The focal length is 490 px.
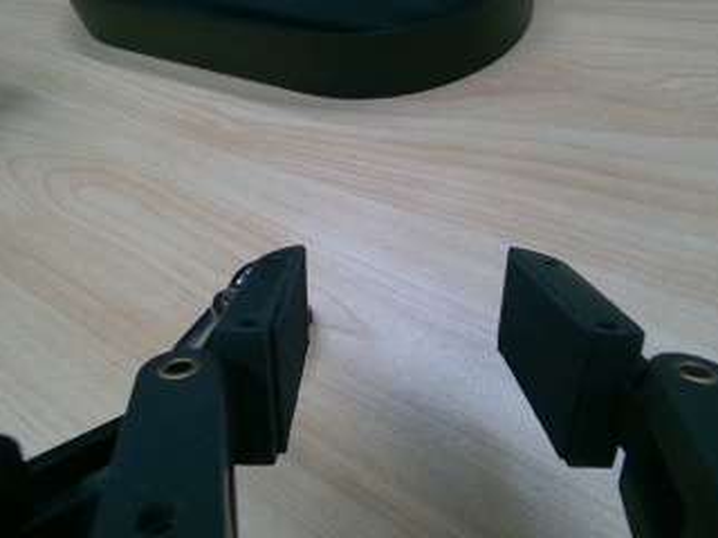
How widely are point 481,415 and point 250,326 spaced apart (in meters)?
0.076

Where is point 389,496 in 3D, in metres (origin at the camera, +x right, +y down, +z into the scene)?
(0.007, 0.055, 0.118)

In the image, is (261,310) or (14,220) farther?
(14,220)

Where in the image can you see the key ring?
[229,294]

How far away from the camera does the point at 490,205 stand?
17.0cm

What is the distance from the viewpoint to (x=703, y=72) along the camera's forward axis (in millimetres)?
195

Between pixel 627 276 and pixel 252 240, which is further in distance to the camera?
pixel 252 240

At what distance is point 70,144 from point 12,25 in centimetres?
17.3

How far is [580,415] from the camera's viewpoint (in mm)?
74

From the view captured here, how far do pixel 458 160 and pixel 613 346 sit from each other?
12.7cm

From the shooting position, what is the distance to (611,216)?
0.521 ft

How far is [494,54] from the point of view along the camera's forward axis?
0.715ft

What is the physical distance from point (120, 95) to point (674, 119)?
0.256 meters

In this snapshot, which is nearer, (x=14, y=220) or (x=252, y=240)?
(x=252, y=240)

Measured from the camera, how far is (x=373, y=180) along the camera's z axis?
0.186 meters

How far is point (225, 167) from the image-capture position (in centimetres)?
20.4

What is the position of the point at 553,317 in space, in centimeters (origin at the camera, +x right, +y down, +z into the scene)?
(3.2, 0.8, 8.0)

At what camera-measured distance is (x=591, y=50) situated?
0.216m
